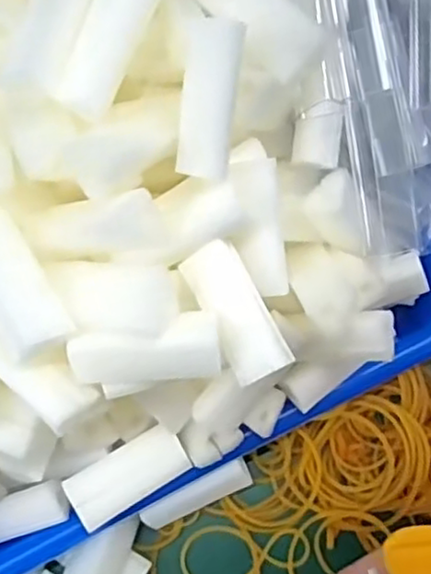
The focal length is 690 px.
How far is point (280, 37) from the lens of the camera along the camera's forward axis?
21.7 cm

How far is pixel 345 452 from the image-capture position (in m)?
0.28

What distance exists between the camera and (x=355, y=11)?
247 millimetres

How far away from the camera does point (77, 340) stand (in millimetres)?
204

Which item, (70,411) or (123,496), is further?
(123,496)

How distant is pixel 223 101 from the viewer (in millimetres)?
204

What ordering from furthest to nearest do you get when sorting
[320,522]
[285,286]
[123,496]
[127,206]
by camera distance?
1. [320,522]
2. [123,496]
3. [285,286]
4. [127,206]

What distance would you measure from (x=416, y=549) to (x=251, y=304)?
89mm

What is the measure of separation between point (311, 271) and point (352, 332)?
0.03 m

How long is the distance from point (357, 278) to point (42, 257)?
0.11 m

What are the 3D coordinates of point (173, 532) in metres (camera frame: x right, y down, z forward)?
(-0.017, 0.103, 0.284)

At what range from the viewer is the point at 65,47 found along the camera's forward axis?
0.20 m

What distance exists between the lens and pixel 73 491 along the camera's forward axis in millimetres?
249

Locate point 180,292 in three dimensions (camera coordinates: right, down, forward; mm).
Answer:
(-11, 2, 223)

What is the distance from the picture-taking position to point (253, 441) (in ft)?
0.83

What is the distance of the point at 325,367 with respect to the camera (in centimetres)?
26.1

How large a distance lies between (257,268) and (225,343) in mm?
29

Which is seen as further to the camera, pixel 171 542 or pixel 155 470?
pixel 171 542

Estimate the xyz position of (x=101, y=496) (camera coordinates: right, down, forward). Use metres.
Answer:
(-0.042, 0.077, 0.250)

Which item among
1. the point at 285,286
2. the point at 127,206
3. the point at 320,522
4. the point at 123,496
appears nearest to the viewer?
the point at 127,206

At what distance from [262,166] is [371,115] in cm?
5.0

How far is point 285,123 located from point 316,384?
0.10m

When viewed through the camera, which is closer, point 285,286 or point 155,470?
point 285,286
